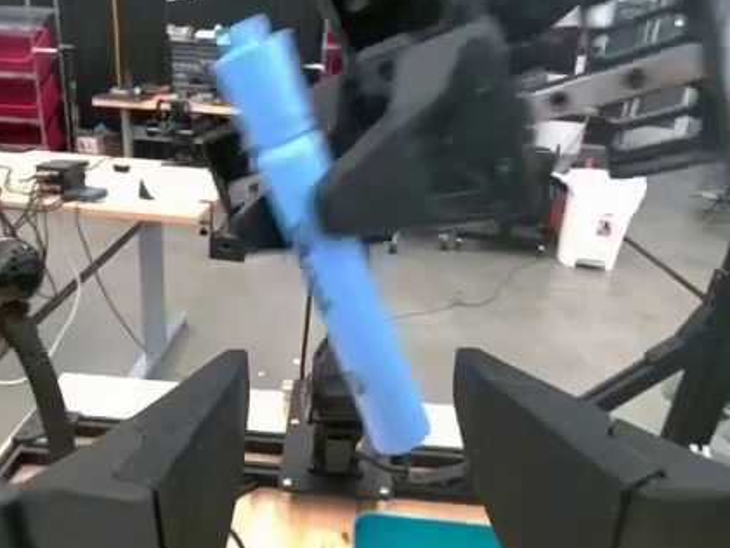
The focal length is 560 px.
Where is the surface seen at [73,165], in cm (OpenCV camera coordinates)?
(-102.4, -38.1, 187.2)

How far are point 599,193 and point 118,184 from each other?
3006 millimetres

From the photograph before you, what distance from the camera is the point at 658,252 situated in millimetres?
4169

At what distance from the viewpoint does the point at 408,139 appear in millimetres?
153

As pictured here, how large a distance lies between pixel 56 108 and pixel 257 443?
170.95 inches

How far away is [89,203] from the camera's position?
173.9 cm

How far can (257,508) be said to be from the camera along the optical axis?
59.3cm

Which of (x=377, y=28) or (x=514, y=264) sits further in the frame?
(x=514, y=264)

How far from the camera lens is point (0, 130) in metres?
4.032

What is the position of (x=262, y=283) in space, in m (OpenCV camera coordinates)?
(-0.591, 0.055, 3.167)

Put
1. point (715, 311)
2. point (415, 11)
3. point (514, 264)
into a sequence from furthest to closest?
point (514, 264), point (715, 311), point (415, 11)

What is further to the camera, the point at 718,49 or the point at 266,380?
the point at 266,380

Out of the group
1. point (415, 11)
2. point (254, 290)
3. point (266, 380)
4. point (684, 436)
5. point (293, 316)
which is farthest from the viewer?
point (254, 290)

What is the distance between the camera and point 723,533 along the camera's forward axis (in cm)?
5.0

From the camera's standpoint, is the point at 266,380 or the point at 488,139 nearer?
the point at 488,139

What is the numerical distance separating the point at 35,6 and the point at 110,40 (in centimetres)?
61.2

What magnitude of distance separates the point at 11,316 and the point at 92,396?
0.360m

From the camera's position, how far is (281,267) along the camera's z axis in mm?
3411

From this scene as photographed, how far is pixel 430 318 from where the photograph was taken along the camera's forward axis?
9.977 feet

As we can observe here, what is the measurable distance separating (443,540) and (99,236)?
334.0 cm

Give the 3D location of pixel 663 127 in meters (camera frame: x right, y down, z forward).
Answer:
(0.090, -0.045, 0.182)

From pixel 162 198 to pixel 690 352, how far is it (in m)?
1.662

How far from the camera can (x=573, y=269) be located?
12.946 feet
